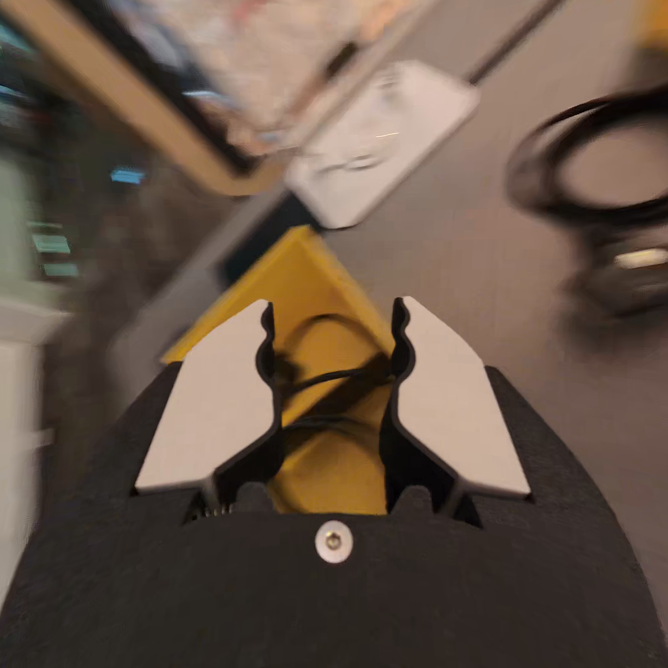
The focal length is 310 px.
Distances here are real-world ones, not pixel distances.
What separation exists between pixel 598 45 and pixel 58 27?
47.0 centimetres

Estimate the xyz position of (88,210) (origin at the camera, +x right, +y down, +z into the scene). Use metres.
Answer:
(-2.309, -1.172, 2.925)

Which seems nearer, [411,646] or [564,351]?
[411,646]

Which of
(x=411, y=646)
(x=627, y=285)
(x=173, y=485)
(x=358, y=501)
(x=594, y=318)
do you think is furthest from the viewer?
(x=358, y=501)

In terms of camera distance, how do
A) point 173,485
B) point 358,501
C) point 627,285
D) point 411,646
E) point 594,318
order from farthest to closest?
point 358,501
point 594,318
point 627,285
point 173,485
point 411,646

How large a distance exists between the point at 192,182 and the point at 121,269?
33.12 inches

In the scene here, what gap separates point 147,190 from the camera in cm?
238.8

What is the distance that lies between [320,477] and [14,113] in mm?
6185

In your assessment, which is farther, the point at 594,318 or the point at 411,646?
the point at 594,318

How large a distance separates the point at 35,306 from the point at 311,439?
11.803 ft

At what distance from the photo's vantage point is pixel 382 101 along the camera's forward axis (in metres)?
0.411

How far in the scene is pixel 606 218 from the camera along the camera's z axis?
0.261m

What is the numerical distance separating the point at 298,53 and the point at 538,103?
25.3 centimetres

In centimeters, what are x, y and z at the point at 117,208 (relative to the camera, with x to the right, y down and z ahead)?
(-180.9, -105.3, 259.2)

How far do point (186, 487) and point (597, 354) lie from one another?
0.985 feet

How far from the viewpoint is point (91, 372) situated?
216.3 centimetres

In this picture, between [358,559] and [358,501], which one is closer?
[358,559]

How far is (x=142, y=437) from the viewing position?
0.232ft

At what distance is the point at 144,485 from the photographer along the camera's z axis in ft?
0.203

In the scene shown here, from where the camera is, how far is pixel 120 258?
92.15 inches

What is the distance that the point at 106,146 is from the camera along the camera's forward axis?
10.125 ft

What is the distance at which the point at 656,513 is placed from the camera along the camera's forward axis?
21.1cm

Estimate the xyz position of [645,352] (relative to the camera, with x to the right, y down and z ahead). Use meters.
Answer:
(0.233, 0.013, 0.232)
